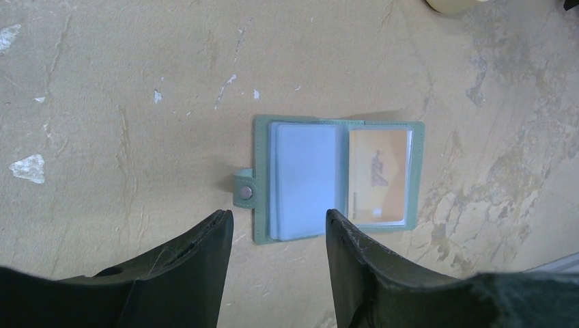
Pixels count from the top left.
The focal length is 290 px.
Q: Where would the tan card be in the camera's coordinate system (x right, y down, z forward)? Give x, y, z in cm.
A: (7.6, -1.8, 26.0)
